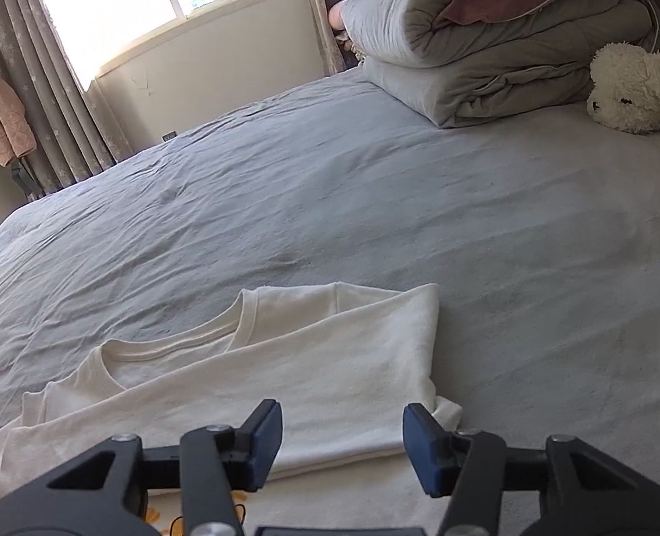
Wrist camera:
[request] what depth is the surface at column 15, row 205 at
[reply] 211.8 centimetres.
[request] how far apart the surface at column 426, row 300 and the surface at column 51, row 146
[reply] 262.7 centimetres.
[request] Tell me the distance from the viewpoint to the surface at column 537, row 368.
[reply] 21.7 centimetres.
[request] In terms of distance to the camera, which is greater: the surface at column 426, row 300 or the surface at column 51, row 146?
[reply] The surface at column 51, row 146.
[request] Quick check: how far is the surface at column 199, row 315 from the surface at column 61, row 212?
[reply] 103.0 centimetres.
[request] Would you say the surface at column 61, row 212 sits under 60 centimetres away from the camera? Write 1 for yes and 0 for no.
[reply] 0
